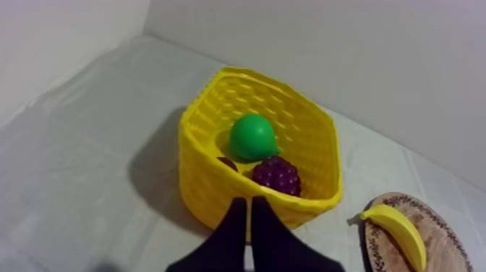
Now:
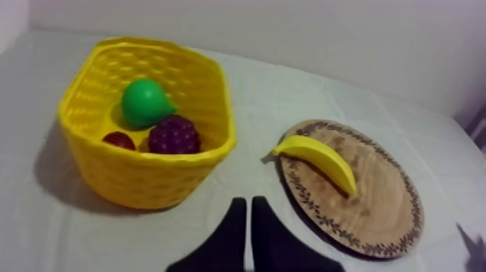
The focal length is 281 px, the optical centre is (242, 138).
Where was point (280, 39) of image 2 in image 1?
[383, 107]
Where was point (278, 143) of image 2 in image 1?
[365, 208]
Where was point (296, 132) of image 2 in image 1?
[383, 201]
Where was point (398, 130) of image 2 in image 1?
[471, 219]
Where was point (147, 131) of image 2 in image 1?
[251, 165]
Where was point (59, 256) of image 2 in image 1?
[131, 256]
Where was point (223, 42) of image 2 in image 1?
[330, 97]
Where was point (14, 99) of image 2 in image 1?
[118, 94]
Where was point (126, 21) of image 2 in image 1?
[243, 53]
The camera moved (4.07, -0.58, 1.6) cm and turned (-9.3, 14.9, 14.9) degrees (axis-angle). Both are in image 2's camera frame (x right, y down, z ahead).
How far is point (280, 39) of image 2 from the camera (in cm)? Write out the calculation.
Same point in image 1: (383, 107)
Lens distortion: too large to triangulate
Estimated depth ≈ 62.1 cm
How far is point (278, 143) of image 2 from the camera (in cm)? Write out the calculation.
Same point in image 1: (365, 208)
Lens distortion: too large to triangulate
Estimated depth ≈ 44.8 cm
